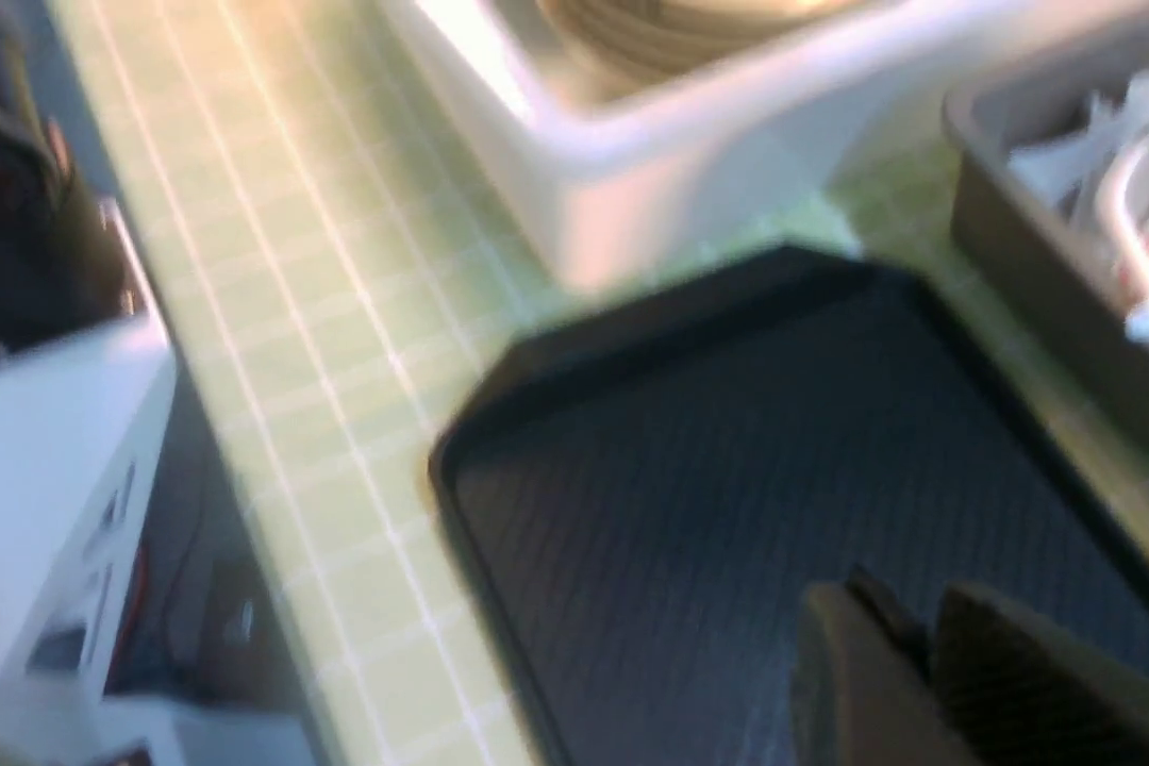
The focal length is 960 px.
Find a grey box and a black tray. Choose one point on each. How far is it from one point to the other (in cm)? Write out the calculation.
Grey box: pixel (1035, 254), depth: about 49.8 cm
Black tray: pixel (694, 456), depth: about 50.5 cm
Difference in the image plane: about 20.3 cm
Depth difference = 50.5 - 49.8 = 0.7 cm
Total distance = sqrt(difference in the image plane^2 + depth difference^2) = sqrt(20.3^2 + 0.7^2) = 20.3 cm
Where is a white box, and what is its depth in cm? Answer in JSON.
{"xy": [632, 182], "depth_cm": 47.5}
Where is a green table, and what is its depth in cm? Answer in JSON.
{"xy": [289, 309], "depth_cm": 55.0}
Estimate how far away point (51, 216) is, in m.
0.466
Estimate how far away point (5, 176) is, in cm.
44.0
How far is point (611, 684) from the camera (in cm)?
44.6
